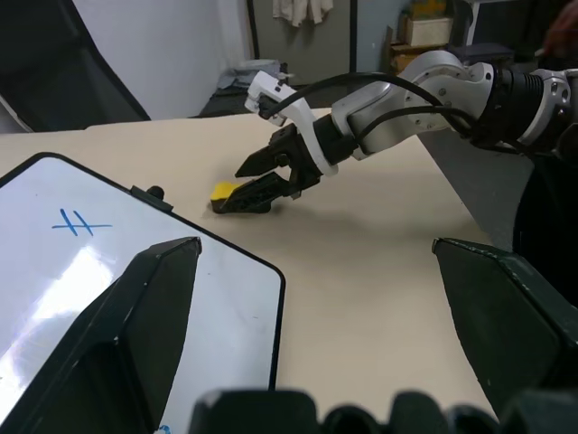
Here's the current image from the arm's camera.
[INFO] d_depth(the spot at (289, 330), the spot at (462, 309)): 17.7 cm
[INFO] estimated 3D distance, the spot at (289, 330) to the spot at (21, 305): 16.6 cm
[INFO] proximity winner the spot at (21, 305) vs the spot at (284, 301): the spot at (21, 305)
[INFO] Euclidean the spot at (2, 129)–the spot at (284, 301): 78.3 cm
[INFO] deeper of the spot at (162, 270) and the spot at (518, 82): the spot at (518, 82)
[INFO] estimated depth of the spot at (2, 129): 73.0 cm
